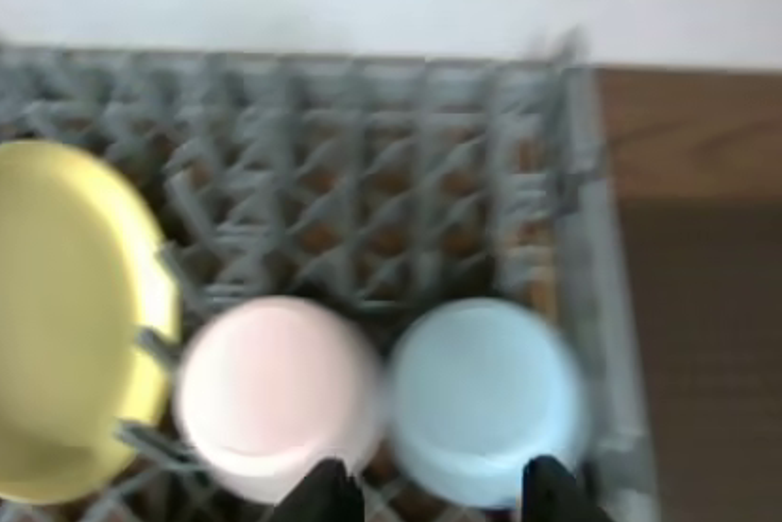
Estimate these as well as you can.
(1) to reach the light blue bowl at (480, 396) do the jaws go right? Return a boolean.
Solution: True
(2) How far forward of the tool tip is the light blue bowl at (480, 396), along the tool axis? Roughly is fine.
Solution: 191 millimeters
(3) Looking at the gripper, is the grey rack at (386, 140) off to its left or its right?
Solution: Left
(4) How far must I translate sideways so my jaws align with the white bowl at (274, 396)? Roughly is fine.
Solution: Left: 81 millimeters
(5) Are the gripper fingertips closer than 560 millimeters to the yellow plate at (10, 318)? Return a boolean.
Solution: True
